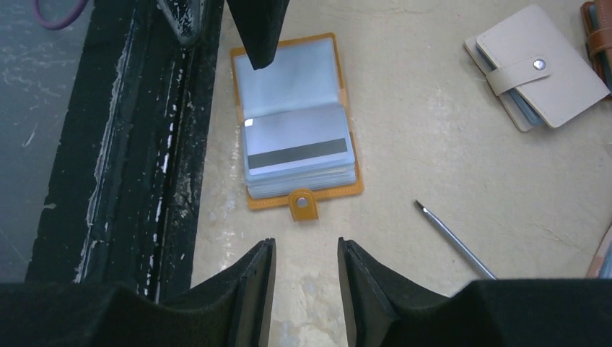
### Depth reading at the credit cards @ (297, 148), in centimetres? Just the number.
27.1

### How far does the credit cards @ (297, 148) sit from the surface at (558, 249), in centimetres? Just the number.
23.5

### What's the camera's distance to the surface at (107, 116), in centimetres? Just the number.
30.6

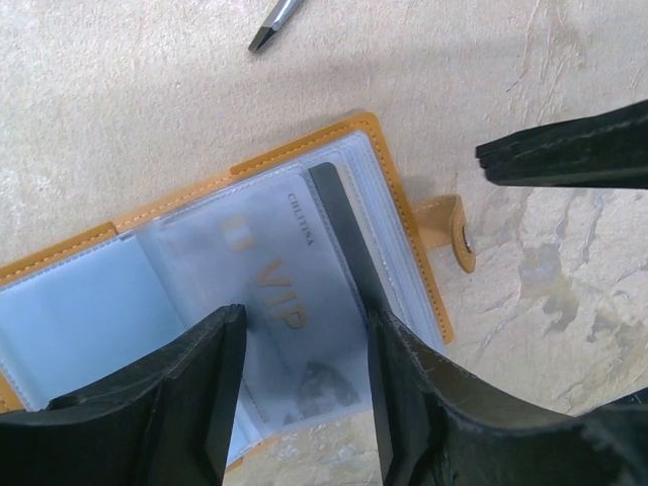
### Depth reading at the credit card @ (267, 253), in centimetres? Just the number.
14.5

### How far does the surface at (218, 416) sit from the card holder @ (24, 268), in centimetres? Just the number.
8.5

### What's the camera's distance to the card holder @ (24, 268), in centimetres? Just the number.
14.2

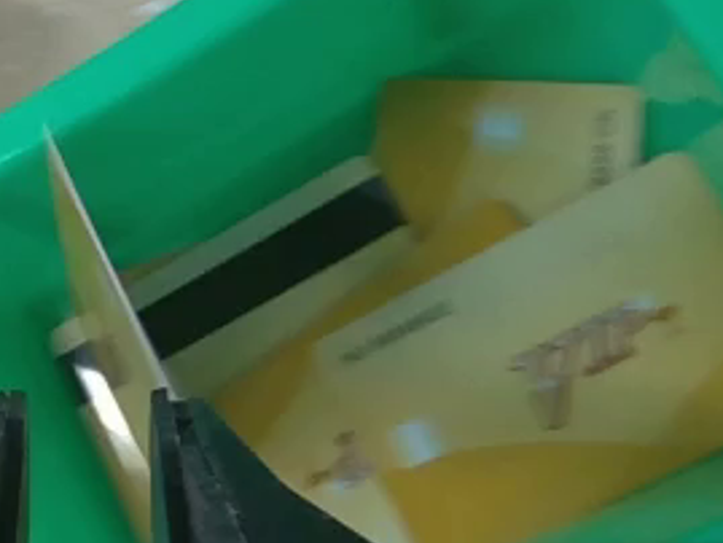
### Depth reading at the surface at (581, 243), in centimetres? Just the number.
25.0

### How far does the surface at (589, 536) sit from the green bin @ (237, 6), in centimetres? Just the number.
11.7

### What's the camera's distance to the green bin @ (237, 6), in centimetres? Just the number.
19.2

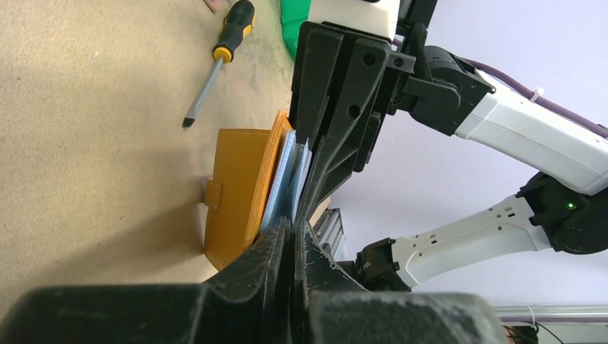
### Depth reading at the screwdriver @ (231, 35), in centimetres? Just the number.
31.5

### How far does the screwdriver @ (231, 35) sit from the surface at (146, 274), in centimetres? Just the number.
24.1

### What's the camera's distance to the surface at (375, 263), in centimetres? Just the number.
49.3

